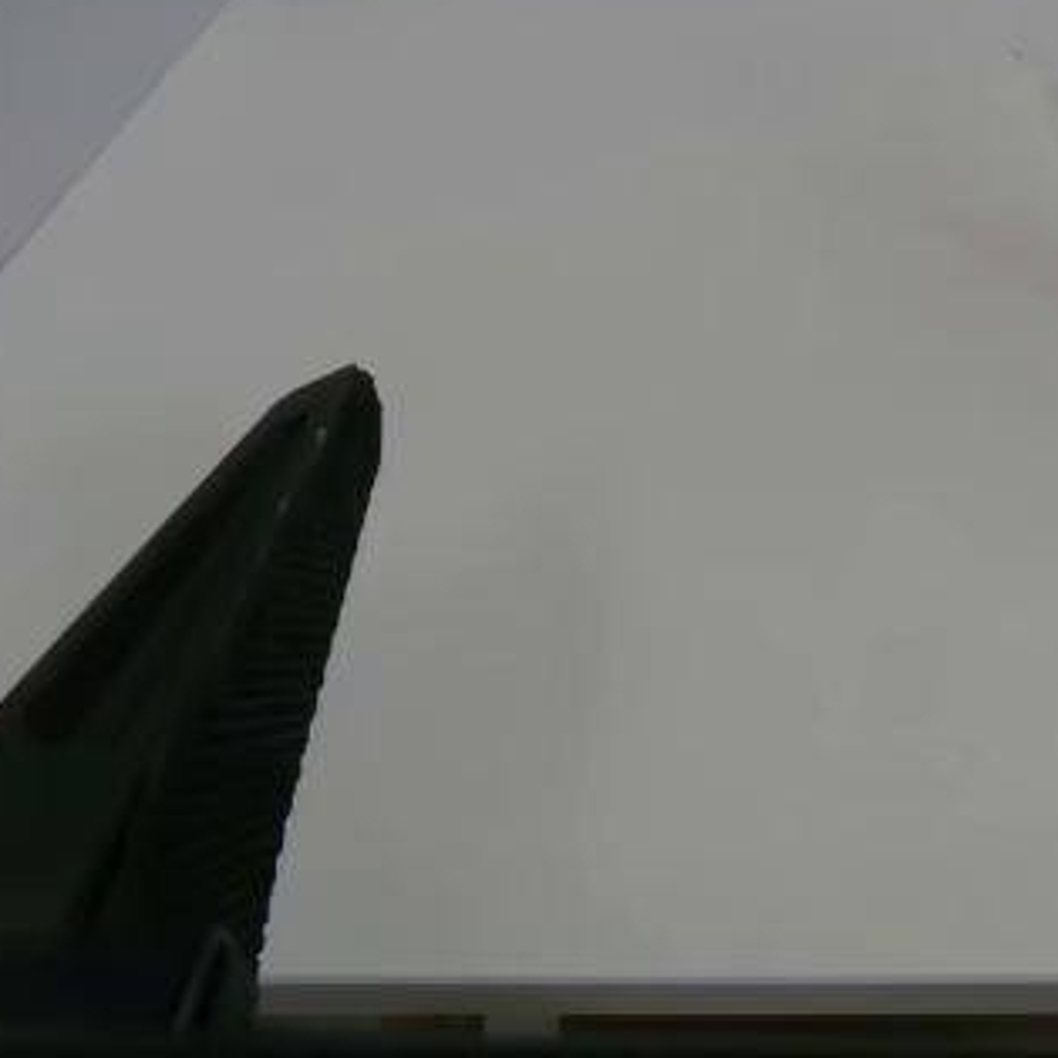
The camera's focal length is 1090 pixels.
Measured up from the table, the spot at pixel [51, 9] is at 6.1 centimeters.
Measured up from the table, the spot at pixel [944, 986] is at 0.0 centimeters.
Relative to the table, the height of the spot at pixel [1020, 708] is 0.0 centimeters.
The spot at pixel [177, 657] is 16.2 centimeters above the table.
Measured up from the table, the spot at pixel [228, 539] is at 16.0 centimeters.
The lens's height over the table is 22.6 centimeters.
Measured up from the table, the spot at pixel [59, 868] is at 16.5 centimeters.
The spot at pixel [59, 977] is 16.4 centimeters above the table.
